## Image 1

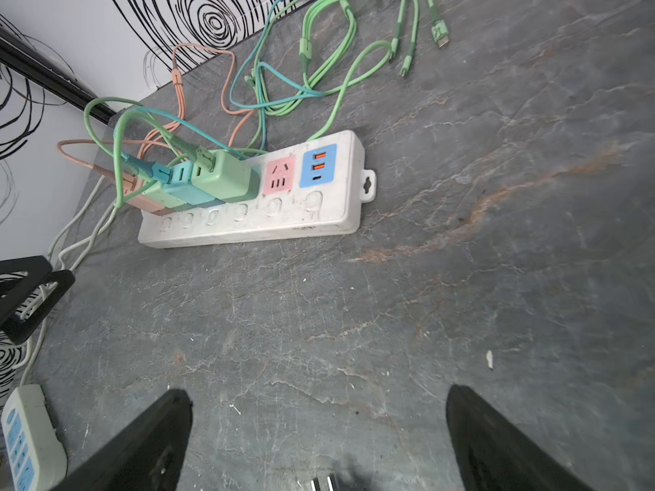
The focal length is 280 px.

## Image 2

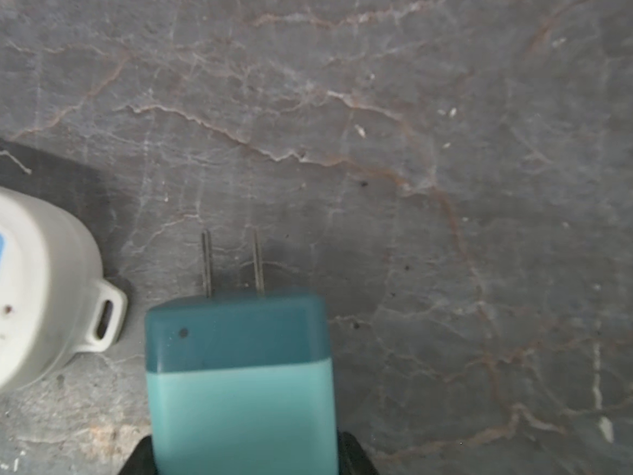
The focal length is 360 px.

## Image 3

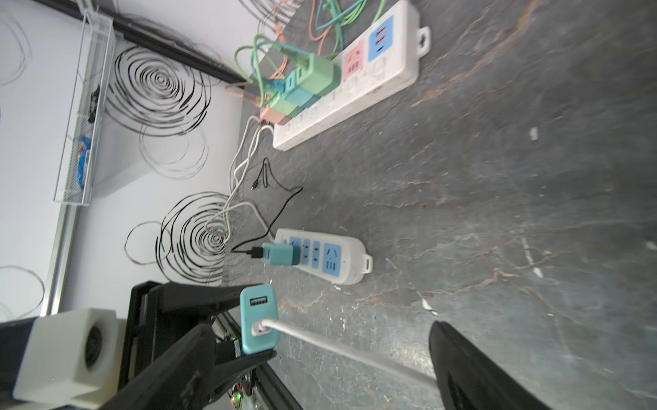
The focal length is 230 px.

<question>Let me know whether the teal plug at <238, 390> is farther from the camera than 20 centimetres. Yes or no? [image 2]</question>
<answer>No.</answer>
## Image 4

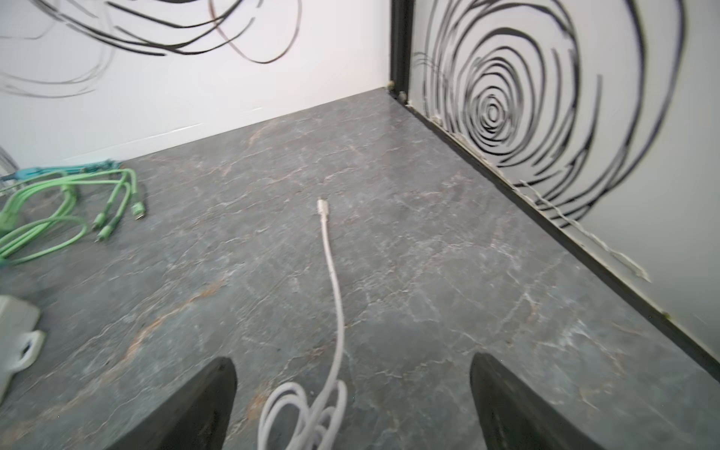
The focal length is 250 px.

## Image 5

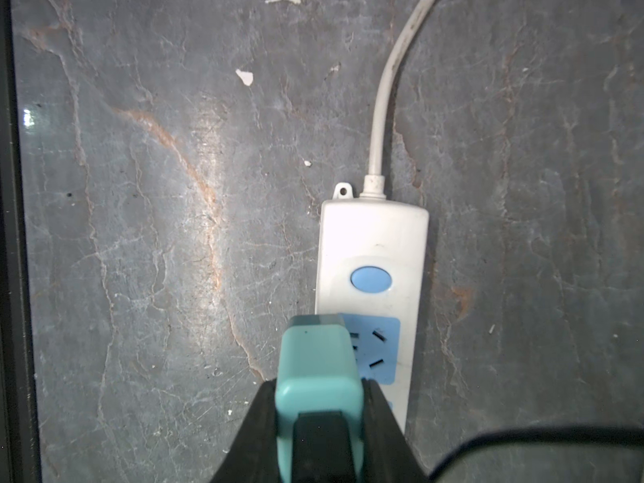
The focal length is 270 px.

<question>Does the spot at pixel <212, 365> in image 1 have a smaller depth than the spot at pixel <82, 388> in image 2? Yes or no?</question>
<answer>No.</answer>
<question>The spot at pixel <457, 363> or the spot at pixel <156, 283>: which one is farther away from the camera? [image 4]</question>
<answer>The spot at pixel <156, 283>.</answer>
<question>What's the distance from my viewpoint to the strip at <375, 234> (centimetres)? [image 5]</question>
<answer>13.0 centimetres.</answer>
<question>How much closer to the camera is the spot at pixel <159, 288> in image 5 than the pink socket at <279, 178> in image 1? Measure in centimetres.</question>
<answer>8.4 centimetres.</answer>
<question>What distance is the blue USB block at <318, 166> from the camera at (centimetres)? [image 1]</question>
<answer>23.5 centimetres.</answer>
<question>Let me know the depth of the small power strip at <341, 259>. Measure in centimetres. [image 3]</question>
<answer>26.3 centimetres.</answer>
